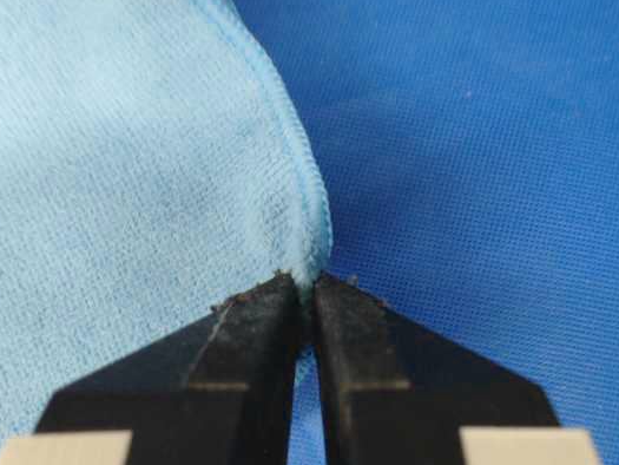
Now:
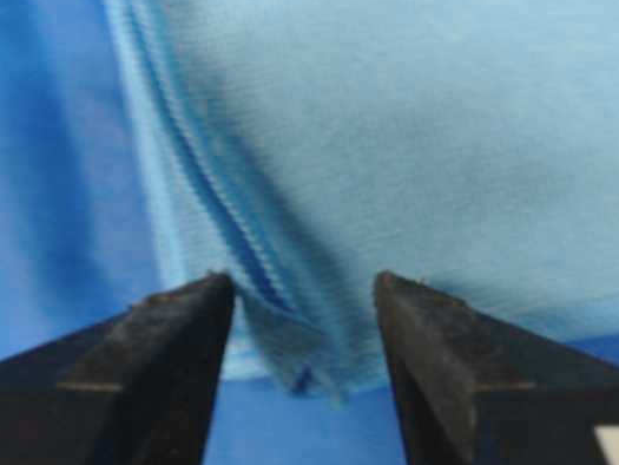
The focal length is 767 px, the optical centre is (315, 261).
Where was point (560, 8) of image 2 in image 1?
out of view
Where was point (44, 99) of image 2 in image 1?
out of view
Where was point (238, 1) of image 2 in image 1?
out of view
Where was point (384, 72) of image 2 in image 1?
out of view
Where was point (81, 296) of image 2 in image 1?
out of view
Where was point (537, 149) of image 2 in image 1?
out of view
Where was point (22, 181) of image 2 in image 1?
out of view
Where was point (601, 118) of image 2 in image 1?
out of view
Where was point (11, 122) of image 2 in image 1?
out of view
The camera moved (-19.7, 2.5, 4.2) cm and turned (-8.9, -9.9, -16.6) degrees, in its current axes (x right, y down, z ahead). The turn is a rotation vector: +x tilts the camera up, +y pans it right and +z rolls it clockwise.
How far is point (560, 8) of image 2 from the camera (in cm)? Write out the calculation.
In image 1: out of view, so can't triangulate
Depth ≈ 18.0 cm
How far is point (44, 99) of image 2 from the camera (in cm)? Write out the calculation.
In image 1: out of view, so can't triangulate
Depth ≈ 20.0 cm
